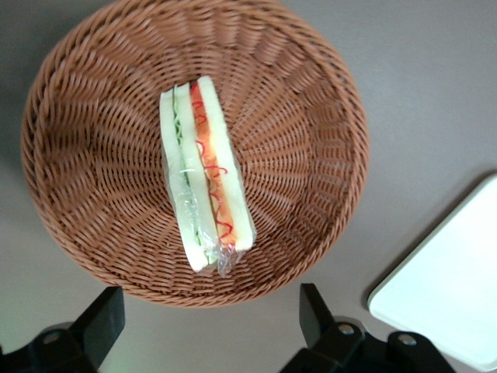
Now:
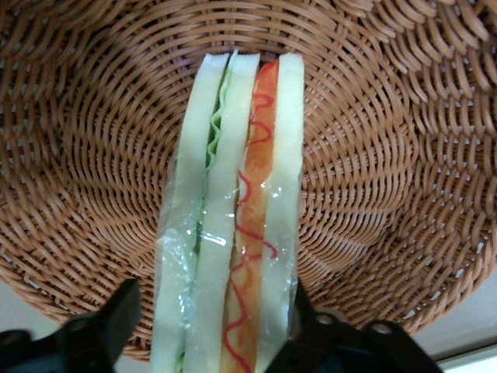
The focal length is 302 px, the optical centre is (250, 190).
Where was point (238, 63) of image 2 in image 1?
[178, 91]
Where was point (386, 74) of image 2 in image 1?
[262, 69]
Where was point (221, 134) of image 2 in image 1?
[182, 127]
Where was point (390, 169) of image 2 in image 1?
[292, 119]
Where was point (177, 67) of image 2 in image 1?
[148, 106]
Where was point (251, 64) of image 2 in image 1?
[185, 89]
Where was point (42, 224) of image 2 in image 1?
[99, 230]
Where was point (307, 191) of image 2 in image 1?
[250, 151]
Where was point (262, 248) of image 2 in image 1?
[219, 170]
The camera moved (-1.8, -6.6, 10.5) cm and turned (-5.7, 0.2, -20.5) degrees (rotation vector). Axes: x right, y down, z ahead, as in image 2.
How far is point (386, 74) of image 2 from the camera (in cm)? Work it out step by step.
Match in image 1: (262, 69)
Lens distortion: small
Without the rotation = (262, 69) rotated by (5.7, -0.2, 20.5) degrees = (310, 46)
Parallax in x = 310 − 386 = -76 px
Pixels from centre = 310 − 250 = 60 px
Depth = (focal length × move right − pixels from centre × move ahead) ÷ parallax = (302 × (-1.8) − 60 × 10.5) ÷ (-76) = (-543.6 − 630) ÷ (-76) = -1173.6 ÷ (-76) = 15.4 cm
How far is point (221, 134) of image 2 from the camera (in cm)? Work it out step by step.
Match in image 1: (182, 127)
Lens distortion: small
Without the rotation = (182, 127) rotated by (5.7, -0.2, 20.5) degrees = (211, 75)
Parallax in y = 75 − 134 = -59 px
Pixels from centre = 75 − 190 = -115 px
Depth = (focal length × move down − pixels from centre × move ahead) ÷ parallax = (302 × (-6.6) − (-115) × 10.5) ÷ (-59) = (-1993.2 − (-1207.5)) ÷ (-59) = -785.7 ÷ (-59) = 13.3 cm
